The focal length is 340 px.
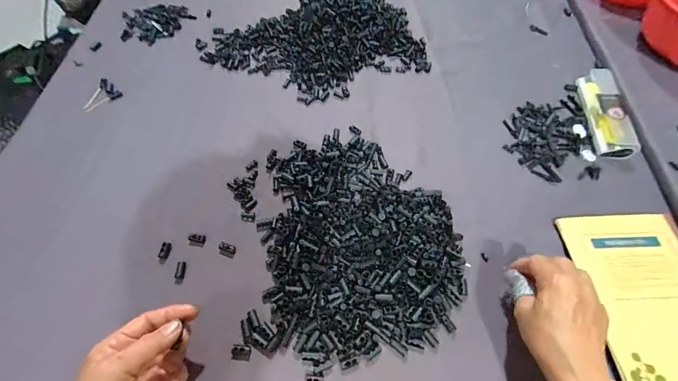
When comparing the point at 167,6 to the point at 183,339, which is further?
the point at 167,6

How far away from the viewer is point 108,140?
19.62 inches

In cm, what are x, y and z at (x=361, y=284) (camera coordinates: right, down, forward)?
(2.5, 10.2, 36.8)

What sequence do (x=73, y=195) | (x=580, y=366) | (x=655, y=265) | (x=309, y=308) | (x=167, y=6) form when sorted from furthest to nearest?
(x=167, y=6)
(x=73, y=195)
(x=655, y=265)
(x=309, y=308)
(x=580, y=366)

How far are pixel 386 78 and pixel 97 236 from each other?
502 mm

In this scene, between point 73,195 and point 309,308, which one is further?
point 73,195

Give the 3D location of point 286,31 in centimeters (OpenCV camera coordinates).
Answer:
(-9.1, -27.6, 59.1)

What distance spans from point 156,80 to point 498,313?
587 mm

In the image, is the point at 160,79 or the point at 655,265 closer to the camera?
the point at 655,265

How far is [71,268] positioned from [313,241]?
1.168 ft

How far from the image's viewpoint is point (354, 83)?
0.548 meters

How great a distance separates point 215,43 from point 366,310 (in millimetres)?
506

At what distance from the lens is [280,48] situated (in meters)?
0.580

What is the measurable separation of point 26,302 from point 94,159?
19.9 cm

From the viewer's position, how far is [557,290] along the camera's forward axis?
0.295 m

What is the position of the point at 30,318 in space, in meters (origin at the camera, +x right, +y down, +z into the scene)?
(-0.403, 0.168, 0.445)

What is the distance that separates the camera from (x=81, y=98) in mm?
500

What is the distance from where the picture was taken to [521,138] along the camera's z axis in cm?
50.2

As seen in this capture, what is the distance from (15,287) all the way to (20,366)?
126 mm

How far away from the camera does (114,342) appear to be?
0.274 m

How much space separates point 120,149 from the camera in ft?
1.660

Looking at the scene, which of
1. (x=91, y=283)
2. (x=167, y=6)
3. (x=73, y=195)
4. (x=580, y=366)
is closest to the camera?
(x=580, y=366)

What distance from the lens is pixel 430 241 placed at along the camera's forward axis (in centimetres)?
39.1
